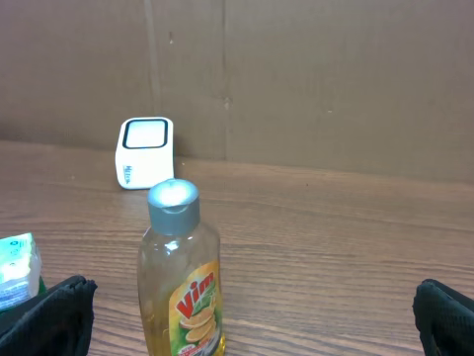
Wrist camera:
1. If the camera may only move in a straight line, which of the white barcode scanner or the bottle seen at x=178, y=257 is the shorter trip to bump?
the bottle
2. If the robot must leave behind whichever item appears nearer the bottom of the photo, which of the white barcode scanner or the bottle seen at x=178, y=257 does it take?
the white barcode scanner
